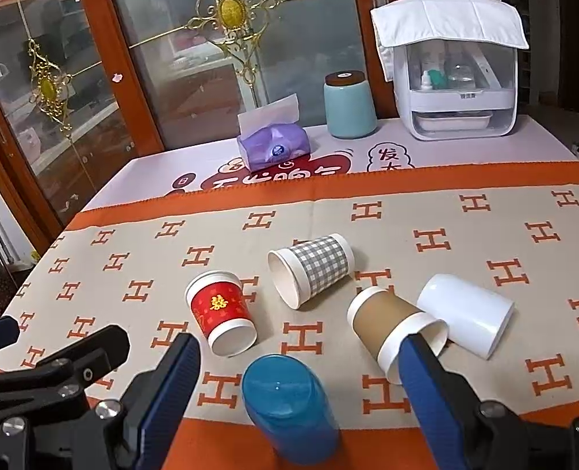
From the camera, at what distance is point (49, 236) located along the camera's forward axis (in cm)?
128.3

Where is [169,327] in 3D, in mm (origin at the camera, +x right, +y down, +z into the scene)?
(-156, 119, 427)

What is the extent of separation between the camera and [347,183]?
60.3 cm

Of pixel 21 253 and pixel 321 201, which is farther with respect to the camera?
pixel 21 253

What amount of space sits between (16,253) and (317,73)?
154.1cm

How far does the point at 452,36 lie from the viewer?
1.649 ft

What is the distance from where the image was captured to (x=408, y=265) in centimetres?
42.5

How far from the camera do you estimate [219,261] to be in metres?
0.508

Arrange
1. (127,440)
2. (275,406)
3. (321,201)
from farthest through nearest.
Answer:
(321,201) → (275,406) → (127,440)

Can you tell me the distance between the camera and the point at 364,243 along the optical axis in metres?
0.472

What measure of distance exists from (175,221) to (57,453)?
0.590 meters

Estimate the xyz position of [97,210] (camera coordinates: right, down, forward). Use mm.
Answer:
(-462, -61, 757)

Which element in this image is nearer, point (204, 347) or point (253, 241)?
point (204, 347)

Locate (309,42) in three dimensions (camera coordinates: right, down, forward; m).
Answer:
(0.044, -0.463, 0.755)

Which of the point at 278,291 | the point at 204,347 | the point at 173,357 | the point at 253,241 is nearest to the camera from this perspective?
the point at 173,357

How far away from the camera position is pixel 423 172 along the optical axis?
1.908 feet

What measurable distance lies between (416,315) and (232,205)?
16.25 inches

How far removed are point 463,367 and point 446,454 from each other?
27.1cm

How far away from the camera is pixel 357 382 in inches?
12.57

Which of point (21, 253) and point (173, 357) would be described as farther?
point (21, 253)

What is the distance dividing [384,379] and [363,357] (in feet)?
0.113

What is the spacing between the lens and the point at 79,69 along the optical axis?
0.868 meters

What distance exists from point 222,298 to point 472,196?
1.339ft
